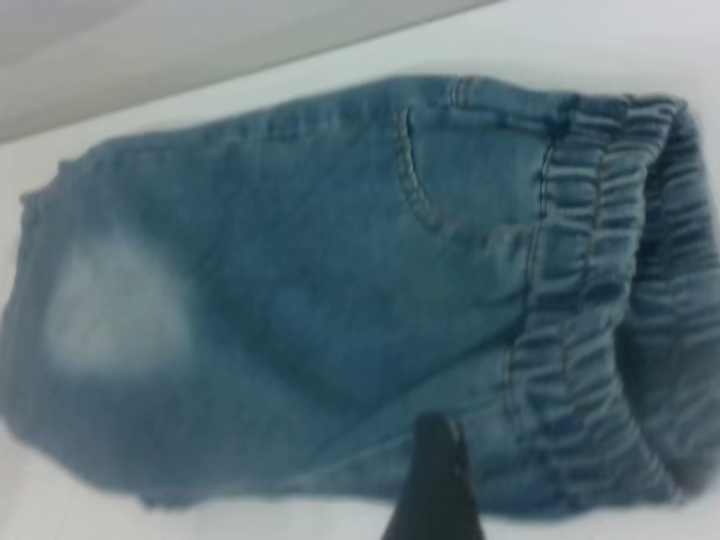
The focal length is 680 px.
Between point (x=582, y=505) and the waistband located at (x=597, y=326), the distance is 0.074 meters.
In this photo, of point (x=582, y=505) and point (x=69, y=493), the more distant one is point (x=69, y=493).
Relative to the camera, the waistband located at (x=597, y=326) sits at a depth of 0.252 meters.
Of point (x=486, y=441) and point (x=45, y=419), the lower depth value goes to point (x=486, y=441).
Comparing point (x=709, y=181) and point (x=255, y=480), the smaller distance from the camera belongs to point (x=709, y=181).
